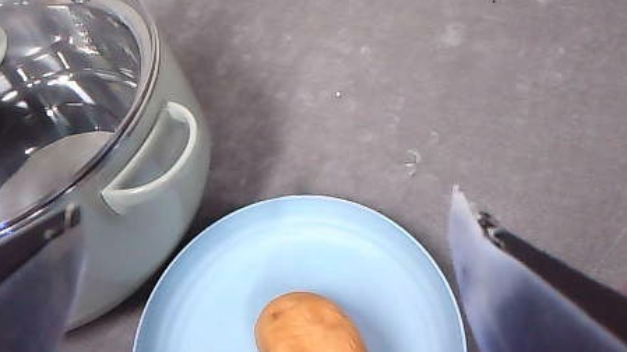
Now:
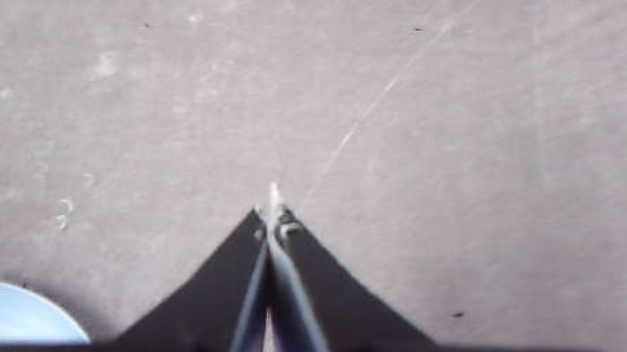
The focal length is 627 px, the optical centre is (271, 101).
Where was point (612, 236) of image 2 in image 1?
out of view
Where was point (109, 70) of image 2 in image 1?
[455, 41]
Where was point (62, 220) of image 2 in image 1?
[410, 167]
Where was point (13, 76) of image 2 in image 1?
[371, 35]
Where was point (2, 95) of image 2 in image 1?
[361, 51]
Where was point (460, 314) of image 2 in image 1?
out of view
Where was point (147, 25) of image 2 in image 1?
[494, 2]
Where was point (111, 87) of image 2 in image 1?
[457, 57]
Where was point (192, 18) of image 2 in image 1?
out of view
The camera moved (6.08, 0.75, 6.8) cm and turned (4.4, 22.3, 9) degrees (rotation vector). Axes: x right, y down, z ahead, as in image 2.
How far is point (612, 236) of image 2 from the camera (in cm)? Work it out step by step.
Same point in image 1: out of view, so can't triangulate
Depth by eye ≈ 37.9 cm
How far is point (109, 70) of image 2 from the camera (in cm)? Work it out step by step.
Same point in image 1: (455, 41)
Lens distortion: small
Without the rotation = (455, 41) rotated by (-4.4, -22.3, -9) degrees = (199, 83)
Disparity in x = 199 - 109 = 90 px
Pixels from centre = 199 - 271 = -72 px
Depth = (focal length * move right - pixels from centre * move ahead) / disparity = (627 * 6.08 - (-72) * 6.8) / 90 = (3812.16 - (-489.6)) / 90 = 4301.76 / 90 = 47.8 cm
